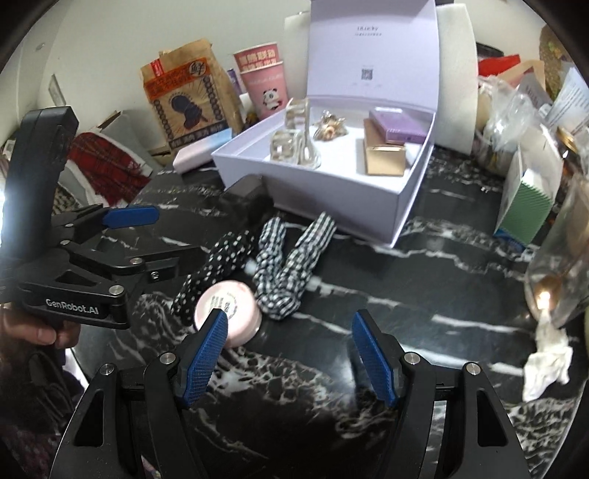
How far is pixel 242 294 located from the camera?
161 mm

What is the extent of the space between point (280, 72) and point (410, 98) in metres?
0.24

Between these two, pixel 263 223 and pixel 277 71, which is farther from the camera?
pixel 277 71

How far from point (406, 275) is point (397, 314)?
0.04m

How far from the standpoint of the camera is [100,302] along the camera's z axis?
6.8 cm

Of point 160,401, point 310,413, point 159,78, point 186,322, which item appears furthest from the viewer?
point 159,78

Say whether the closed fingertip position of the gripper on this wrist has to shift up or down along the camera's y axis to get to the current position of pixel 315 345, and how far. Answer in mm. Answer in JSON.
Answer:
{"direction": "down", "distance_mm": 29}

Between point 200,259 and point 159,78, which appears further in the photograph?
point 159,78

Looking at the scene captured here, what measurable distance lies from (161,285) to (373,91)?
0.39m

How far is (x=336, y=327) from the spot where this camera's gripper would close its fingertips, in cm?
4.4

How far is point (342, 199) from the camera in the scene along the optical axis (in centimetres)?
17.8

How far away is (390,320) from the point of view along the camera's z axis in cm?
14.7

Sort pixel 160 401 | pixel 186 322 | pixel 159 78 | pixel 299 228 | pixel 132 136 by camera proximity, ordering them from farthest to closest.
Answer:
1. pixel 132 136
2. pixel 159 78
3. pixel 299 228
4. pixel 186 322
5. pixel 160 401

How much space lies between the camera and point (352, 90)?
11.28 inches

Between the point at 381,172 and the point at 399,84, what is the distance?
16.4cm

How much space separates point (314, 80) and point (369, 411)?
0.45 m

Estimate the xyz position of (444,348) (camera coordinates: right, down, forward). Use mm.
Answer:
(108, 68, 122)

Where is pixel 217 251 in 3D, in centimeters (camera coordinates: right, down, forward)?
(-6.4, 0.0, 19.0)

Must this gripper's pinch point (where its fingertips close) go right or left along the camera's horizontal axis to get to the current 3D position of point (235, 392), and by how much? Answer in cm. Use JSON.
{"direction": "left", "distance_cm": 4.0}

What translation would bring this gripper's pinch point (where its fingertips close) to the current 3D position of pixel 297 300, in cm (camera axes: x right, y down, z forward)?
(0.4, -0.1, 3.1)

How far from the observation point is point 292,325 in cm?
16.2

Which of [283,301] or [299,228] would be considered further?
[299,228]

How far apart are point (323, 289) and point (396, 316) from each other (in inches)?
2.38

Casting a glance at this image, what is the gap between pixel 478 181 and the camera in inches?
8.32

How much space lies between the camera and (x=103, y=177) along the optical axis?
2.180 feet

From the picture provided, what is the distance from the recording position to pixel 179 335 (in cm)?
17.3

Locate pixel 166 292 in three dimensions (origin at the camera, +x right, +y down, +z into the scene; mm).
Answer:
(-127, 42, 207)
